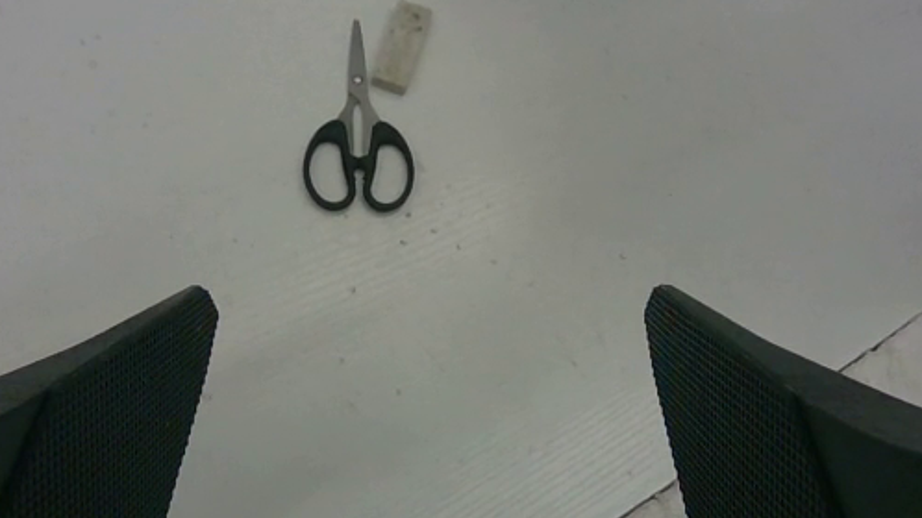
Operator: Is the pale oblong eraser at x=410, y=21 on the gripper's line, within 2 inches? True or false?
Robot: false
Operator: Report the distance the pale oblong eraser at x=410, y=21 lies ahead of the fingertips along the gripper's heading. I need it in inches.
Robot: 11.0
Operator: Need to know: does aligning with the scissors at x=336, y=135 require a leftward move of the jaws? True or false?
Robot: true
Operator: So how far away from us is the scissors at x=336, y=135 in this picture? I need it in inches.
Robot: 15.3
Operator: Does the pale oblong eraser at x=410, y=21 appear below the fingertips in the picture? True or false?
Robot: false
